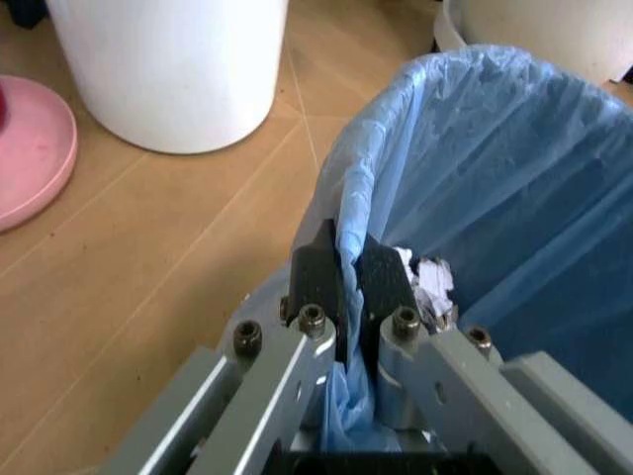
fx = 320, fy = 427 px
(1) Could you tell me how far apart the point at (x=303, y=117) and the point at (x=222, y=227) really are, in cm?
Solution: 24.5 cm
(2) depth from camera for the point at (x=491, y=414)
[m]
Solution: I'd estimate 0.062 m.
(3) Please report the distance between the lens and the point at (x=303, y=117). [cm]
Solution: Looks like 61.6 cm.
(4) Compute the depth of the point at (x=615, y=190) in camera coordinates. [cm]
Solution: The camera is 18.5 cm from the point at (x=615, y=190).
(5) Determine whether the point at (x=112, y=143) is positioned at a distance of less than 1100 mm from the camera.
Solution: yes
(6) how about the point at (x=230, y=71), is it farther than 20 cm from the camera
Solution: yes
